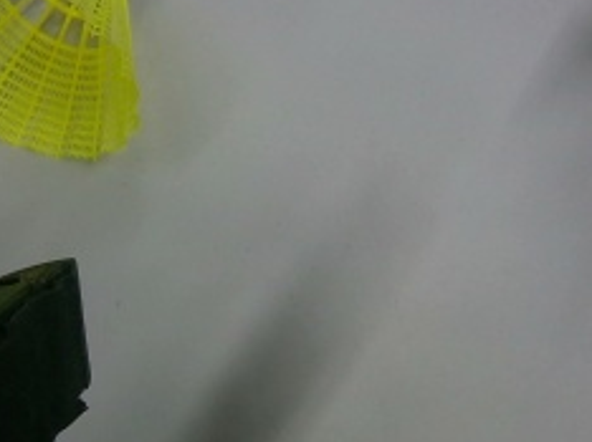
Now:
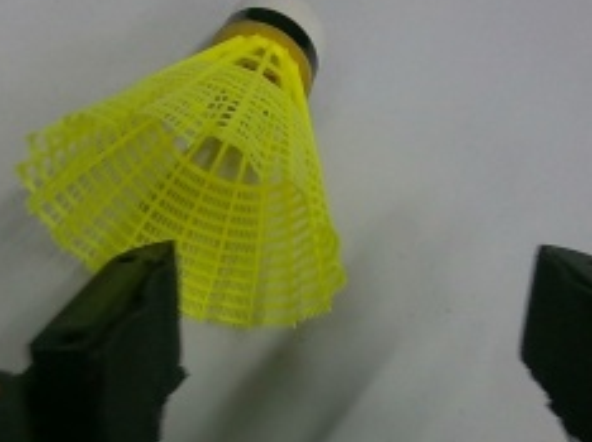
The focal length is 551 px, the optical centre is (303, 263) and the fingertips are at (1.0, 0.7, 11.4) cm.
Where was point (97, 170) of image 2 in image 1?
out of view
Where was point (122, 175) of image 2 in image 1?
out of view
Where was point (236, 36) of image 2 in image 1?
out of view
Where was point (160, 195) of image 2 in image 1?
[15, 58]
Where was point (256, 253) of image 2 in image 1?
[97, 101]
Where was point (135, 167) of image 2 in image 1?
out of view
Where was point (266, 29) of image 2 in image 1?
out of view
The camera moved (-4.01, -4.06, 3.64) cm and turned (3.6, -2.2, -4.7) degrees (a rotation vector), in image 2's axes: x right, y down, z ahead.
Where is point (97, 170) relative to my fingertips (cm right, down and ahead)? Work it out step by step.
Same point in image 1: out of view, so can't triangulate
Estimated depth ≈ 12.1 cm
Right of the camera = (x - centre x) × depth / focal length = (97 - 303) × 12.1 / 551 = -4.5 cm
Down from the camera = (y - centre y) × depth / focal length = (170 - 263) × 12.1 / 551 = -2.0 cm
Offset = (right, down, depth) - fingertips = (-4.5, -2.0, 12.1) - (1.0, 0.7, 11.4) = (-5.5, -2.7, 0.7) cm
If I closed now, would that point be between the fingertips? no
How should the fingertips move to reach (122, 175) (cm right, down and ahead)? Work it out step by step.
Same point in image 1: out of view, so can't triangulate
Estimated depth ≈ 12.6 cm
Right of the camera = (x - centre x) × depth / focal length = (122 - 303) × 12.6 / 551 = -4.1 cm
Down from the camera = (y - centre y) × depth / focal length = (175 - 263) × 12.6 / 551 = -2.0 cm
Offset = (right, down, depth) - fingertips = (-4.1, -2.0, 12.6) - (1.0, 0.7, 11.4) = (-5.1, -2.7, 1.2) cm
If I closed now, would that point be between the fingertips? no
